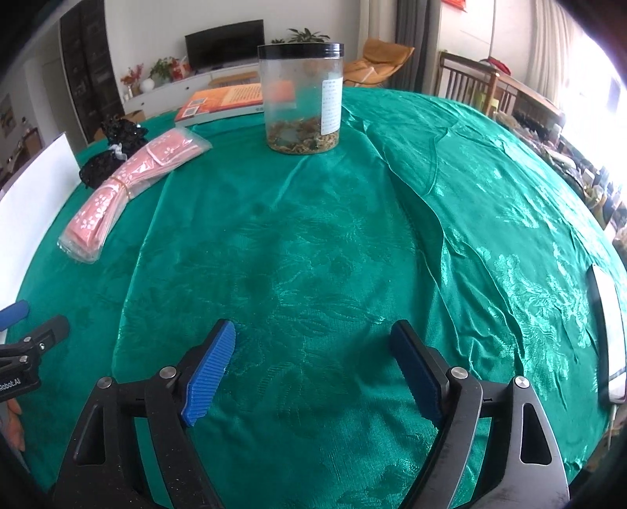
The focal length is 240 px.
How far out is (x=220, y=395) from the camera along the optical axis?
9.8 centimetres

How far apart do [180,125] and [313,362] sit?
15.91 inches

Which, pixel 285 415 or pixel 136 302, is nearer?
pixel 285 415

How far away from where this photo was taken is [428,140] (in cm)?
26.6

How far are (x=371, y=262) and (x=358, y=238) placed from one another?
21 mm

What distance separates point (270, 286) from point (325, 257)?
1.50 inches

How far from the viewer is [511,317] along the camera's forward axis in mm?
113

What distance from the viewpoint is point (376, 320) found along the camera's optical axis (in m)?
0.123

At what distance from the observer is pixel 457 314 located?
0.120 meters

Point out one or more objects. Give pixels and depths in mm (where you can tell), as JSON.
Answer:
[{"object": "white box wall", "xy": [35, 180]}, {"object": "black lid", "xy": [301, 51], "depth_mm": 149}, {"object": "orange book", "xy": [227, 100], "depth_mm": 330}]

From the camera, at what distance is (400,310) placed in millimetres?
126

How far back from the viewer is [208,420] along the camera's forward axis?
3.53 inches

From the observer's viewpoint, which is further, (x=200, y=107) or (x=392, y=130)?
(x=200, y=107)

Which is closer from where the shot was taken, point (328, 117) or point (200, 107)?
point (328, 117)

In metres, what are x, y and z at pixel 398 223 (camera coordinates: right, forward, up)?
(0.064, 0.168, 0.026)

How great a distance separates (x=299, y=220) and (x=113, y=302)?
0.150 metres

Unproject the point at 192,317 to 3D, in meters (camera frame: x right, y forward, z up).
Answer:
(-0.067, 0.124, -0.033)

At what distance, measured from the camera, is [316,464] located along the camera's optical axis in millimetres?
78
